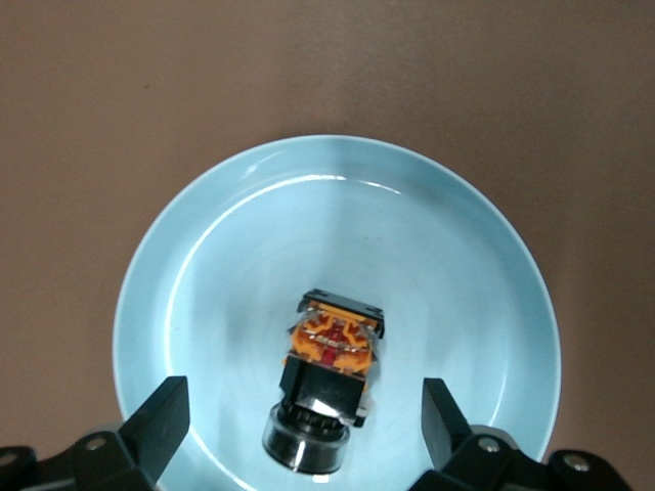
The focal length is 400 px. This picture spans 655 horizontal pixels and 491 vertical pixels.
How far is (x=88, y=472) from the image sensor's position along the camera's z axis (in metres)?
0.096

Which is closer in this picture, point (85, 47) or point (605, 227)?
point (605, 227)

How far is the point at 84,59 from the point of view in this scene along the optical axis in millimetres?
196

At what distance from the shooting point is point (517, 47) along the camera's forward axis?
0.172m

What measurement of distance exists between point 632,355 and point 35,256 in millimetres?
286

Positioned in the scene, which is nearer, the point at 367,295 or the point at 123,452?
the point at 123,452

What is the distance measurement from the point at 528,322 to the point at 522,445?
5.1cm

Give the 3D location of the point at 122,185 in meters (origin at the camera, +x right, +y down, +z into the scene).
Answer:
(-0.103, -0.032, 0.195)

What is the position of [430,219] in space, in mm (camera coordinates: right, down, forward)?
(43, -13, 171)

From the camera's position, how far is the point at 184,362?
0.185 meters

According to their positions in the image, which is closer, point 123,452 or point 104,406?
point 123,452

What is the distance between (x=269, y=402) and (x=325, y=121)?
0.132 metres

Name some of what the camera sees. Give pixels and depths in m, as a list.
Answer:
- switch [306, 431]: 0.152 m

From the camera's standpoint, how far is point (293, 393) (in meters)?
0.154

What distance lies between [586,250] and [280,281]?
0.135 meters

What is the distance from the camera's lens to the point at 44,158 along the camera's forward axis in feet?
0.655

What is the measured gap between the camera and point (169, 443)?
0.442 ft

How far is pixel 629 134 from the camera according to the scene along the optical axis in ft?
0.550
